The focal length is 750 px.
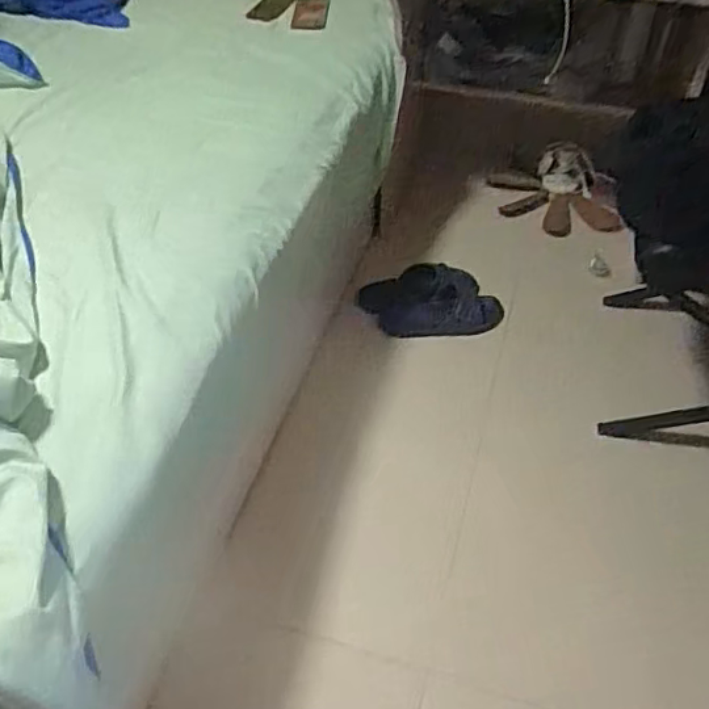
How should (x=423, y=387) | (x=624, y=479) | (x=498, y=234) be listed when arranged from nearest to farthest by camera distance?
(x=624, y=479) < (x=423, y=387) < (x=498, y=234)

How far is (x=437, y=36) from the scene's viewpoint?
1.782 m

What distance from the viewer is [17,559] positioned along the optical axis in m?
0.729

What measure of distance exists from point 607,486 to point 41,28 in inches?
64.93

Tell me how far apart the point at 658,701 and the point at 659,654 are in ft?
0.304

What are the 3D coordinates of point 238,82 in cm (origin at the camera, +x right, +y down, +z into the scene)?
(-23.9, -55.9, 154.7)

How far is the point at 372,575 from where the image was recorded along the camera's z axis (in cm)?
133.8

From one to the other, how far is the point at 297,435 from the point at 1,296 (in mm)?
646

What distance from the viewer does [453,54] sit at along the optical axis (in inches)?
71.94

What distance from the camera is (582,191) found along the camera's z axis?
78.48 inches

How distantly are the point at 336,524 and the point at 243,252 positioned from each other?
541mm

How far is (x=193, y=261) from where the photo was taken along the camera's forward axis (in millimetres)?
1179

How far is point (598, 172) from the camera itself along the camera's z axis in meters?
1.940

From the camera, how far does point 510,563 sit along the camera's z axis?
4.568 feet

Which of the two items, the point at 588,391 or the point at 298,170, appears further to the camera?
the point at 588,391

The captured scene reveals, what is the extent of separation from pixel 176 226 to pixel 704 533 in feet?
3.500

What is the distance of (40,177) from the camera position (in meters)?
1.317

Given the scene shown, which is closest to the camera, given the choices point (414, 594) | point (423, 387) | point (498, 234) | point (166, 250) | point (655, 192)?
point (166, 250)

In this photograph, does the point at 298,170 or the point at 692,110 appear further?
the point at 692,110

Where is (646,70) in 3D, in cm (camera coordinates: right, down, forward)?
(65.6, -63.8, 169.1)

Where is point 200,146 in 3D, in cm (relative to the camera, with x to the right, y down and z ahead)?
(-28.7, -38.7, 140.1)

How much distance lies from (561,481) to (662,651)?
37.7cm
